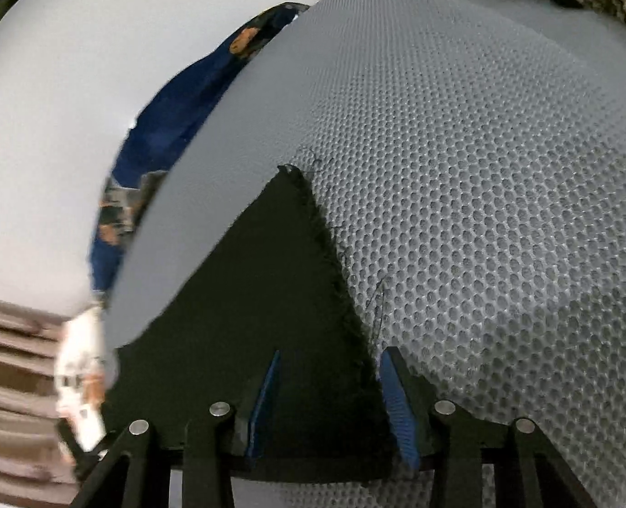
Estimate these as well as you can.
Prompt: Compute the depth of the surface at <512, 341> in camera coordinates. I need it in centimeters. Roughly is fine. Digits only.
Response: 8

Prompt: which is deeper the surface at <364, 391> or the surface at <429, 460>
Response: surface at <364, 391>

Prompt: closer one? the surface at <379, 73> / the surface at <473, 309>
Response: surface at <473, 309>

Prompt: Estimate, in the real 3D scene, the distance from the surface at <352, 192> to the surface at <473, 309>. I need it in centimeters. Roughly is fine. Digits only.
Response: 9

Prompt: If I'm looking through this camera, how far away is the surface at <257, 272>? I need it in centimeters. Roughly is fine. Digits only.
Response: 19

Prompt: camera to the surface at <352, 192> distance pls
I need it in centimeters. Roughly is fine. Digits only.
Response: 15

